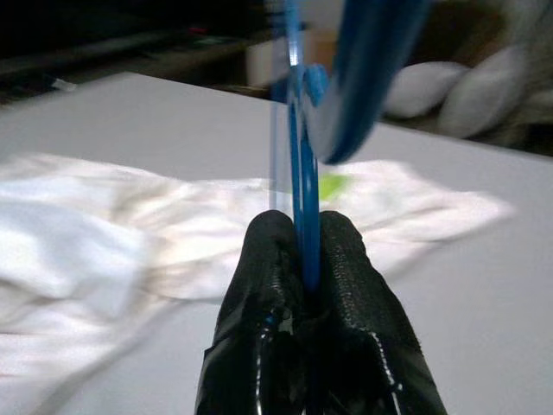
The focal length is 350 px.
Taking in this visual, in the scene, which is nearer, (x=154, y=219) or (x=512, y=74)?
(x=154, y=219)

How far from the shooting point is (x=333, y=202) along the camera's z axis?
356mm

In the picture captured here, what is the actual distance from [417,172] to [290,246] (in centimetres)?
36.8

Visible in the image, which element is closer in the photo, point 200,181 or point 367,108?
point 367,108

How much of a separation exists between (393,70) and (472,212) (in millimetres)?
324

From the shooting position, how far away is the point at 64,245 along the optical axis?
0.273m

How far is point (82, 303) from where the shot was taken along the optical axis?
0.257 metres

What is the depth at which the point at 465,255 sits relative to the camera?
292 millimetres

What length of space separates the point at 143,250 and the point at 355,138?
0.868ft

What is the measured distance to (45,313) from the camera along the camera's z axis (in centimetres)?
25.0

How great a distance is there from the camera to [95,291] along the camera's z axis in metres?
0.262

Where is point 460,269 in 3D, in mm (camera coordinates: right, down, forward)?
(146, 52, 280)

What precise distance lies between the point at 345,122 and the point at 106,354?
0.772 feet

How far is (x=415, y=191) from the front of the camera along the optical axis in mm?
370

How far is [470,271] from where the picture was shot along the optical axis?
278 millimetres

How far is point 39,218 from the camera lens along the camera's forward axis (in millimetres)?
285

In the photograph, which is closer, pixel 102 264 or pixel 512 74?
pixel 102 264

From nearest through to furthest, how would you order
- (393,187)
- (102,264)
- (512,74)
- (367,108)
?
(367,108) < (102,264) < (393,187) < (512,74)

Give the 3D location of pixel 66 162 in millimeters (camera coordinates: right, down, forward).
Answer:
(-221, -44, 365)

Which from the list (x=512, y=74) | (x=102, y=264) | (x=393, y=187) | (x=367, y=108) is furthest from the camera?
(x=512, y=74)

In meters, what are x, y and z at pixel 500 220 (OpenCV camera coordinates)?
(0.209, 0.014, 0.328)

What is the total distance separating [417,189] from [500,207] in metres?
0.078
